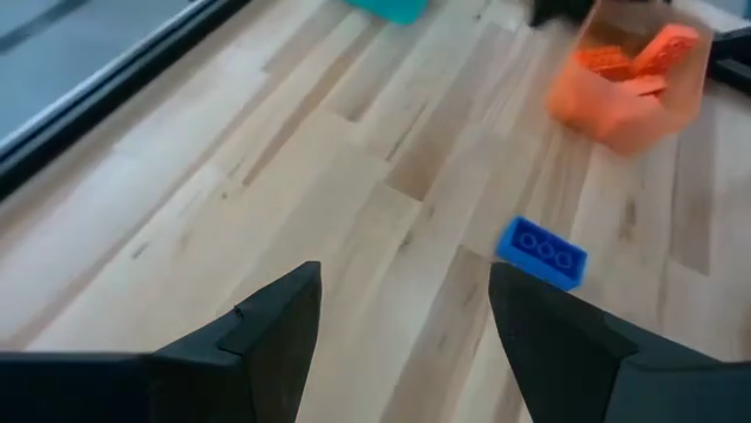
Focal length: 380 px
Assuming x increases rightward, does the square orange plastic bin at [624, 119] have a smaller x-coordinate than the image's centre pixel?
No

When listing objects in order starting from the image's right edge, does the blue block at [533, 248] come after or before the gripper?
Before

